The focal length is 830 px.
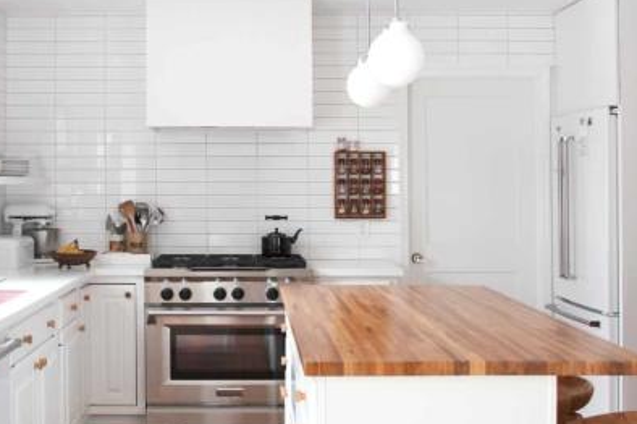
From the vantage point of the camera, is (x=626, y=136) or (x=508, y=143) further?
(x=508, y=143)

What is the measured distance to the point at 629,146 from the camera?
4780 mm

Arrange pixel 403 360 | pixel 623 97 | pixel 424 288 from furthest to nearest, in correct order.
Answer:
pixel 623 97
pixel 424 288
pixel 403 360

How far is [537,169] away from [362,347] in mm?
3581

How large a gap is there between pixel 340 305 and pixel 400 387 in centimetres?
103

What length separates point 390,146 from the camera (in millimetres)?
5578

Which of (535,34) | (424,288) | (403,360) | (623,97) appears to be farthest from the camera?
(535,34)

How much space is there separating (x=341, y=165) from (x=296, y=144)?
33 cm

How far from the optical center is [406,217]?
5.59 m

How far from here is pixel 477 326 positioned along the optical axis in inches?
112

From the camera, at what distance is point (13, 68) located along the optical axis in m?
5.35

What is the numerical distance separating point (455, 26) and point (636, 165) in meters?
1.54

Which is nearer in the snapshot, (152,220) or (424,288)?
(424,288)

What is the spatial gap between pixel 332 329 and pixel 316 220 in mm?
2810

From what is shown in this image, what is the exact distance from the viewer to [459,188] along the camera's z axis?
5677 millimetres

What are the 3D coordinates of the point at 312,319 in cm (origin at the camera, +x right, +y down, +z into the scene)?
(-2, 38, 296)

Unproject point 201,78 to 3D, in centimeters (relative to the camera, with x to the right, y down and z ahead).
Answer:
(-71, -81, 497)

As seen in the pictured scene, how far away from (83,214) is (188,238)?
72 centimetres

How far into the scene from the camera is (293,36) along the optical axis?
5.01m

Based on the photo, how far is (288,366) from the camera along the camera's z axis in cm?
345

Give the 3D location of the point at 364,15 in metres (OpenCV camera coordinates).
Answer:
(0.30, -1.31, 5.57)

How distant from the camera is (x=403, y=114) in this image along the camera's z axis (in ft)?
18.3

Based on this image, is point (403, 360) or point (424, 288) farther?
point (424, 288)
